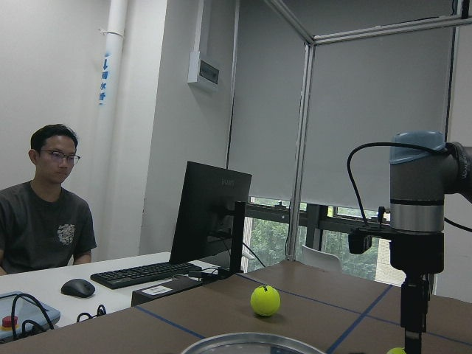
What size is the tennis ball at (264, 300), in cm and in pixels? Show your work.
Actual size ≈ 6.6 cm
Endpoints: (250, 300), (279, 300)
Size in the image = 279 − 250 = 29 px
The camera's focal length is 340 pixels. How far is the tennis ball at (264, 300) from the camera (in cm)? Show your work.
Depth = focal length × actual size ÷ size in the image = 340 × 6.6 ÷ 29 = 77.4 cm
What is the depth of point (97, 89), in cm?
264.1
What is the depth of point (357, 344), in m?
0.681
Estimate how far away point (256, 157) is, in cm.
297.9
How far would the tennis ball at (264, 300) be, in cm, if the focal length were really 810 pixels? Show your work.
Depth = focal length × actual size ÷ size in the image = 810 × 6.6 ÷ 29 = 184.3 cm
